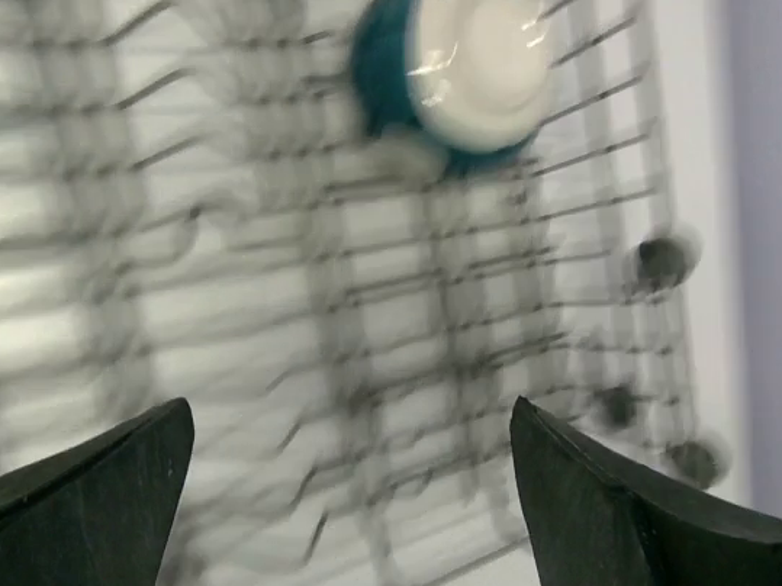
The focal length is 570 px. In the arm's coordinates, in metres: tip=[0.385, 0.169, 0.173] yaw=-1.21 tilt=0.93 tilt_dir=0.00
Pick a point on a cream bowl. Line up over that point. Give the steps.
Cream bowl: pixel (482, 73)
Where the gripper would land: (229, 372)
Offset right in the picture ≈ 0.103 m
Offset up in the picture ≈ 0.144 m
Picture right, in the arm's axes = (cos(yaw), sin(yaw)) = (cos(-1.21), sin(-1.21)) = (0.353, -0.936)
Picture up, in the arm's axes = (-sin(yaw), cos(yaw)) = (0.936, 0.353)
Move = offset right × picture right + offset up × picture up = 0.103 × (0.353, -0.936) + 0.144 × (0.936, 0.353) = (0.171, -0.046) m
New position = tip + move = (0.385, 0.169) + (0.171, -0.046) = (0.556, 0.123) m
Length of the move = √(0.171² + (-0.046)²) = 0.177 m
Lined up already (within 0.02 m)? 0.177 ≥ 0.02, so no
